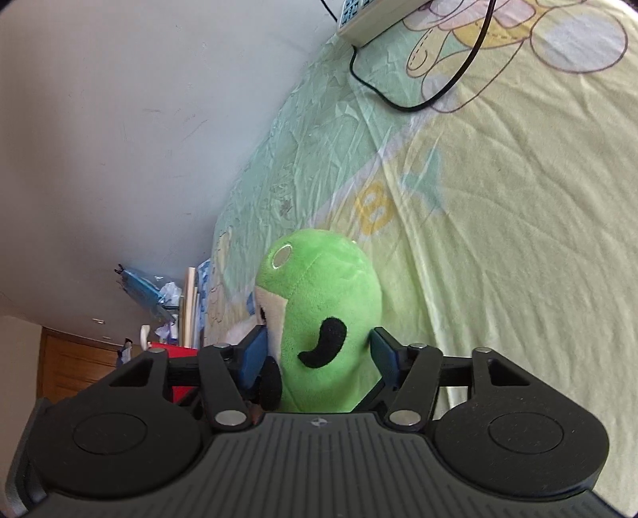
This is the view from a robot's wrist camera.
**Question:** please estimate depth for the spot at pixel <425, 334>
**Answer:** ~144 mm

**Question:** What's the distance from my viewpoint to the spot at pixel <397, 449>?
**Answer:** ~46 mm

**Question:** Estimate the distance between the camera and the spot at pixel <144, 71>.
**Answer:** ~345 mm

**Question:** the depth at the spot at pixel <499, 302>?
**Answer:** ~113 mm

